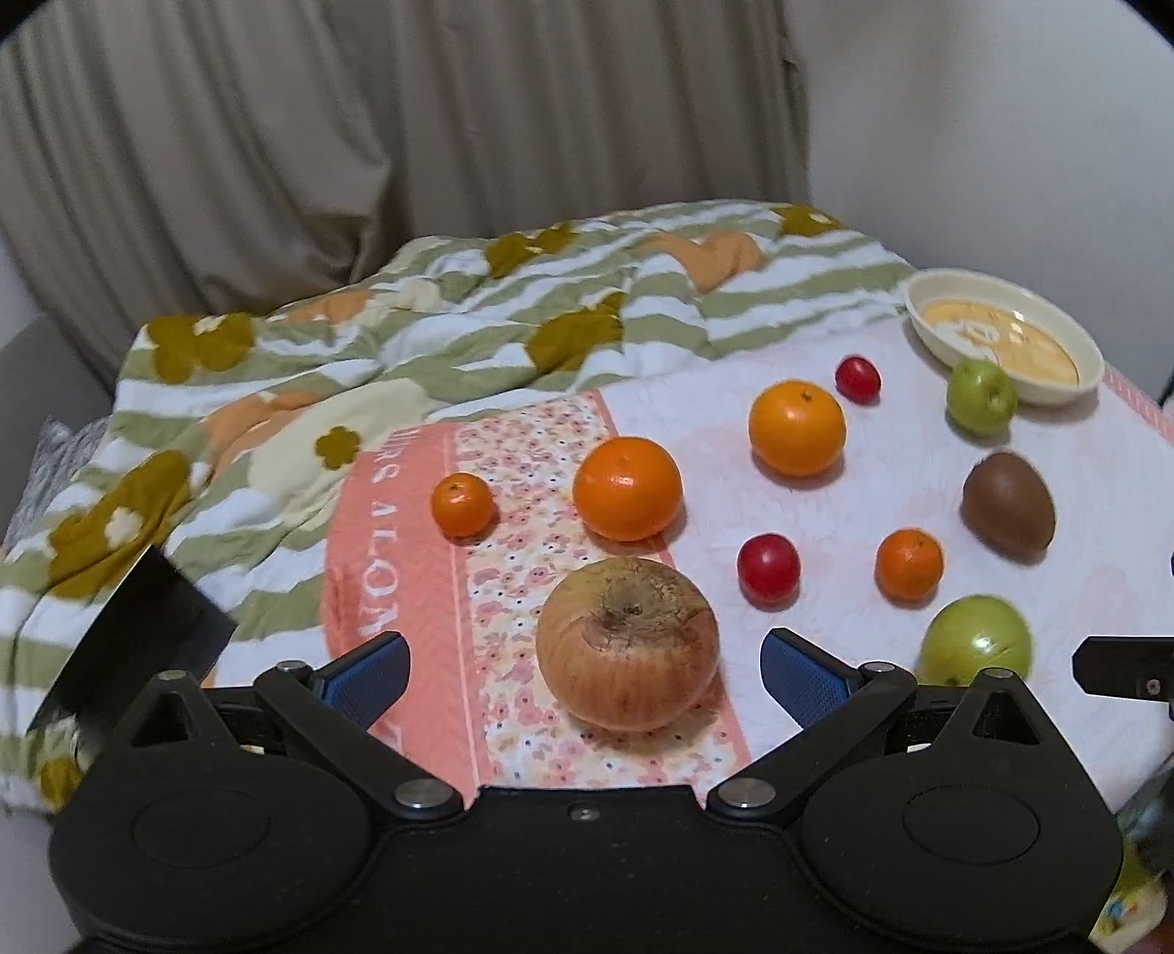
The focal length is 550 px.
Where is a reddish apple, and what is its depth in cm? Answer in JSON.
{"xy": [768, 558], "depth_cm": 24.7}
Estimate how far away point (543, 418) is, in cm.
38.6
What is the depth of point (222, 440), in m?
0.744
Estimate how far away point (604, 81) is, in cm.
108.2
